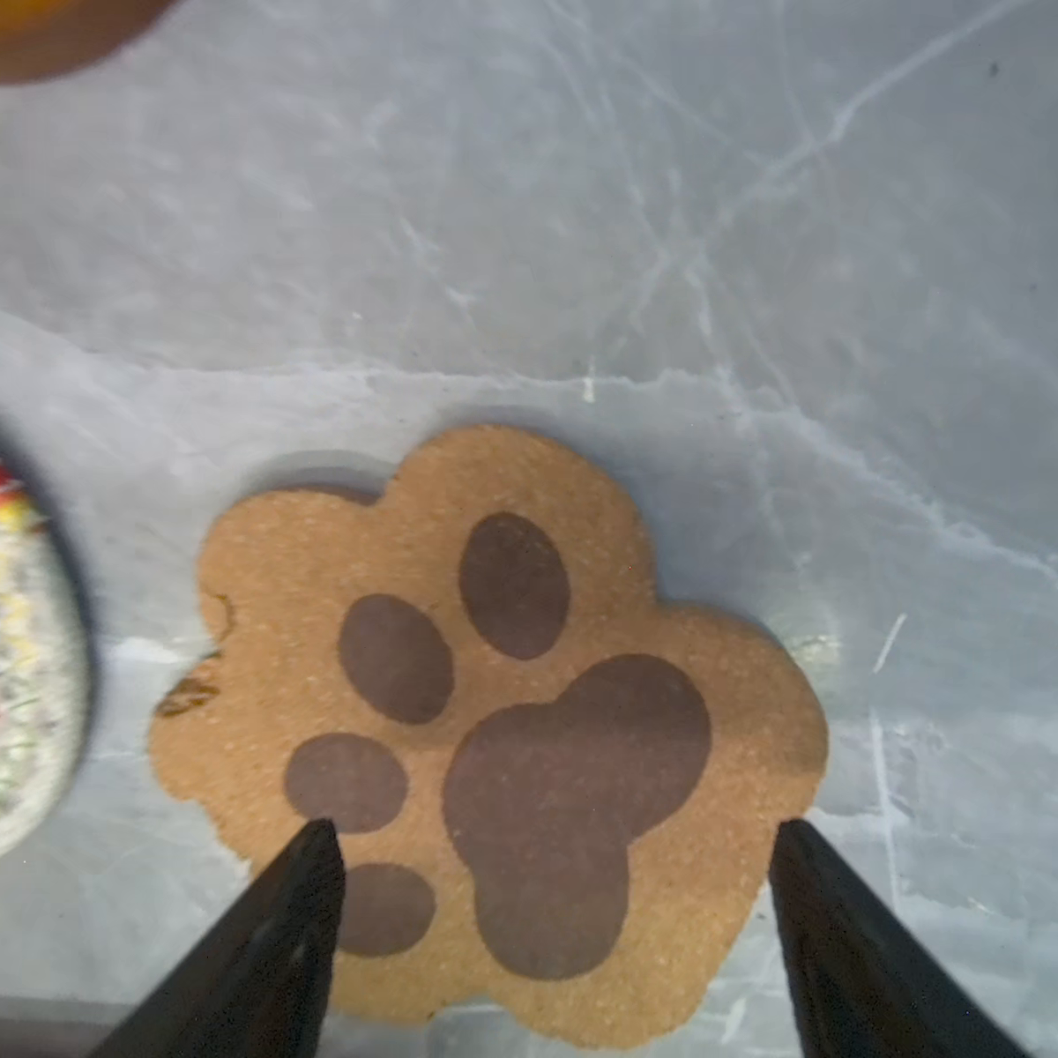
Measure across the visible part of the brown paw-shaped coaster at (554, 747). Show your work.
Physical size ~ 12.5 cm
Edges: (237, 506), (710, 979)
Apparent size = sqrt((710 - 237)**2 + (979 - 506)**2) = 669 px
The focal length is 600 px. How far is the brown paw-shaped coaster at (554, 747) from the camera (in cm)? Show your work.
Distance = focal length * physical size / apparent size = 600 * 12.5 / 669 = 11.2 cm
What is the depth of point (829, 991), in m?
0.079
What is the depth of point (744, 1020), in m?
0.127
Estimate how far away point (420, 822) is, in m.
0.116
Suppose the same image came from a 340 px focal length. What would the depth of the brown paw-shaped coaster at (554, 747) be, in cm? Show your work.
Distance = focal length * physical size / apparent size = 340 * 12.5 / 669 = 6.4 cm
